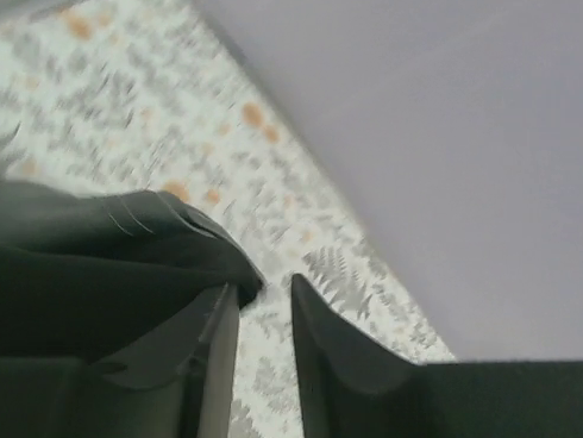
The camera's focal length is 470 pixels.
### please estimate depth for the surface at x=64, y=151
Use meters. Just the number.
0.477

### How much farther away does the surface at x=461, y=171 sit than the surface at x=69, y=132 in meters? Just the number.
0.192

### How far back from the lens is the surface at x=42, y=8 in meters? Just the number.
0.515

